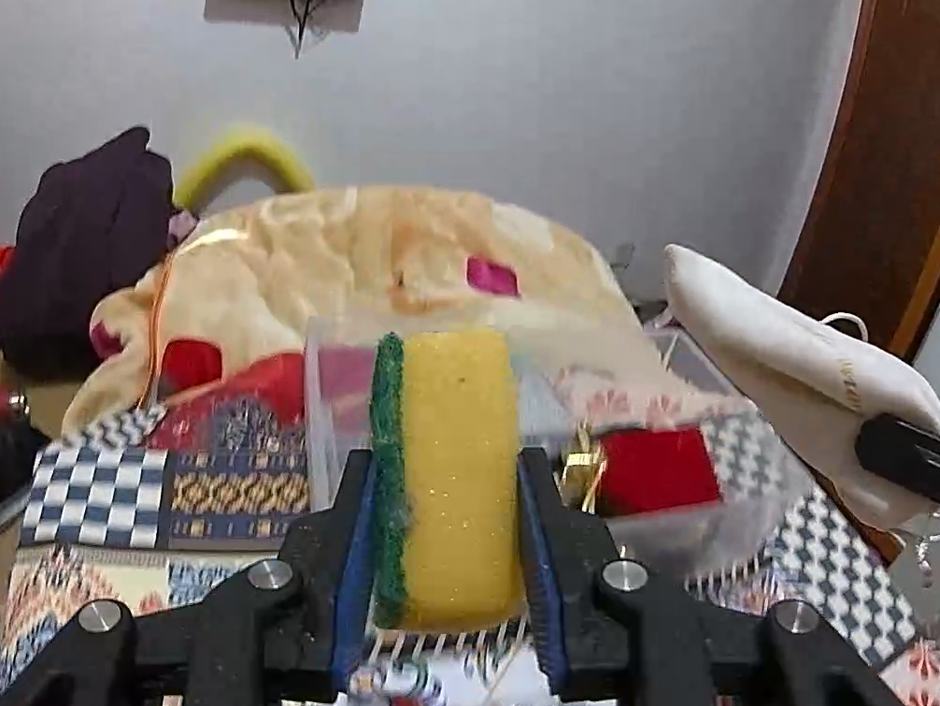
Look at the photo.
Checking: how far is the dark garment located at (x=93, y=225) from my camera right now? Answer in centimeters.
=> Maybe 70 centimeters.
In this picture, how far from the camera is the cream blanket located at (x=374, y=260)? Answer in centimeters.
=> Its depth is about 82 centimeters.
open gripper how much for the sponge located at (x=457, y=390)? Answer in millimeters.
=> 28 millimeters, roughly.
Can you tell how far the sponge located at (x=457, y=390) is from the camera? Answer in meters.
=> Somewhere near 0.12 meters.
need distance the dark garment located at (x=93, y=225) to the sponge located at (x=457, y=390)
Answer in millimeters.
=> 791 millimeters or so.
